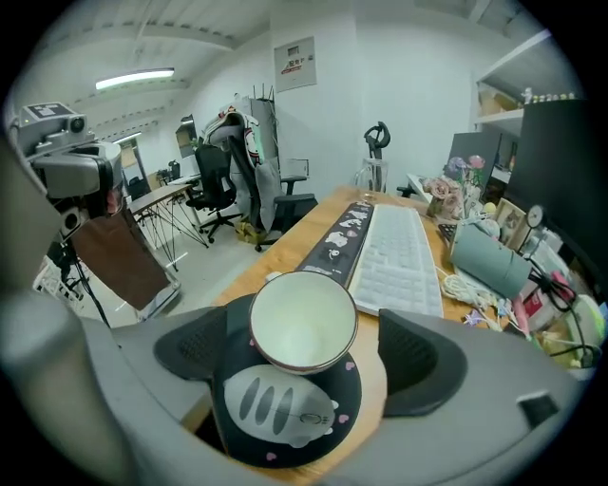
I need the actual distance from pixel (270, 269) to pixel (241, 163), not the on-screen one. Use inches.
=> approx. 30.1 in
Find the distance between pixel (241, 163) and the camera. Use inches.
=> approx. 29.8 in
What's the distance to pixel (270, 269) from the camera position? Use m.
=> approx. 0.262 m
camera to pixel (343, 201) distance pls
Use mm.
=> approx. 519 mm
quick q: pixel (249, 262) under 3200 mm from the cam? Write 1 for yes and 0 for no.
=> 1
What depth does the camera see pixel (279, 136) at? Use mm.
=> approx. 1447 mm
